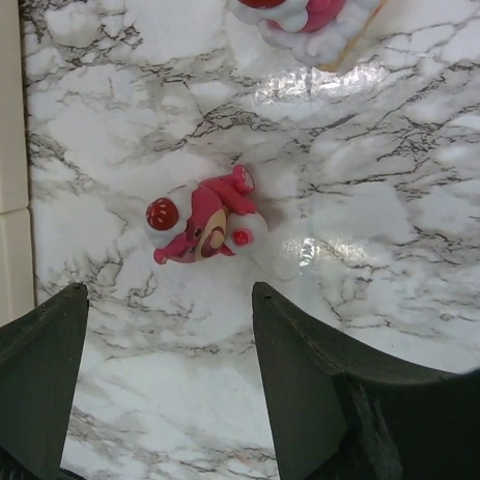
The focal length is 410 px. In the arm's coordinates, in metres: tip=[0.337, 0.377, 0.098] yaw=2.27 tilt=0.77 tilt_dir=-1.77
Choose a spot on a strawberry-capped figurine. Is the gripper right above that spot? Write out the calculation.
Strawberry-capped figurine: pixel (199, 221)
Spot straight below the gripper: (230, 251)
Gap right in the image: about -0.004 m
Gap up in the image: about 0.019 m
Image right, in the arm's axes = (cos(yaw), sin(yaw)) = (cos(2.27), sin(2.27)) = (-0.644, 0.765)
Image up, in the arm's axes = (-sin(yaw), cos(yaw)) = (-0.765, -0.644)
Move = gap right * image right + gap up * image up = -0.004 * (-0.644, 0.765) + 0.019 * (-0.765, -0.644) = (-0.012, -0.015) m
Goal = tip + move = (0.337, 0.377) + (-0.012, -0.015) = (0.325, 0.362) m
Length of the move = sqrt((-0.012)^2 + (-0.015)^2) = 0.019 m
Lined up (within 0.02 m)? 0.019 < 0.02, so yes
